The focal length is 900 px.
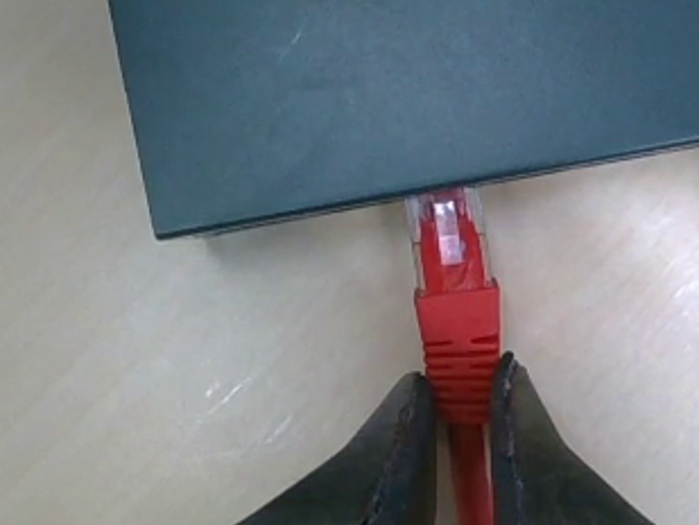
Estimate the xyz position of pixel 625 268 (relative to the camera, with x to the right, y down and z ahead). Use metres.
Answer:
(0.047, 0.001, 0.149)

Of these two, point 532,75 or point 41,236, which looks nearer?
point 532,75

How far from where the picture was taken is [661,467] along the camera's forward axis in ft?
0.490

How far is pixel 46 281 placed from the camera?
0.160 metres

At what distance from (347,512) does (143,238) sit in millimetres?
83

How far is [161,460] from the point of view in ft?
0.520

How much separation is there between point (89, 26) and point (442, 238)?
7.0 cm

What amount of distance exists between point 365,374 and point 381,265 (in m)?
0.019

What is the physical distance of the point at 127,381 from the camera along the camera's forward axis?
15.9 cm

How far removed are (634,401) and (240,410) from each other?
68 millimetres

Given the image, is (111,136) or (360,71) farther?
(111,136)

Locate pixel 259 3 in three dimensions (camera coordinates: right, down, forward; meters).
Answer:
(-0.012, -0.036, 0.127)

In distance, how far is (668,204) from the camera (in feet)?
0.484

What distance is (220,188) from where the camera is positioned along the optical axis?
128 mm

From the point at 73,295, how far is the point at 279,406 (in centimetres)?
3.9

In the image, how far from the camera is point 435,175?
12.6cm

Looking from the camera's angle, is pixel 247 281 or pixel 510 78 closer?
pixel 510 78

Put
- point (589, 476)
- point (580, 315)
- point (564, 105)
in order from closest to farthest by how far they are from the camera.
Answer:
point (589, 476), point (564, 105), point (580, 315)

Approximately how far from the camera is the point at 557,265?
15.0 centimetres

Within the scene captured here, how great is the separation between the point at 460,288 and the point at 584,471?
4.8cm

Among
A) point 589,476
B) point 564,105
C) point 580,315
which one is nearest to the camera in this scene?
point 589,476

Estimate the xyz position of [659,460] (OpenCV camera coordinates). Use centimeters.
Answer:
(5.4, 3.5, 14.9)

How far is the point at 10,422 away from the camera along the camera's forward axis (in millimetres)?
161
